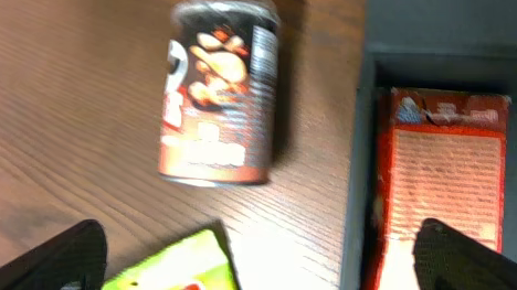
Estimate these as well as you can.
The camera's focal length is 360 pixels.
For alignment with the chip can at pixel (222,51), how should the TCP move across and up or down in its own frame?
left by 1.8 centimetres; up by 2.3 centimetres
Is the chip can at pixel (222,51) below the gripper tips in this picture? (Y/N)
N
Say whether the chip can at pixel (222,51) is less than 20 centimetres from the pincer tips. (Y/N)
Y
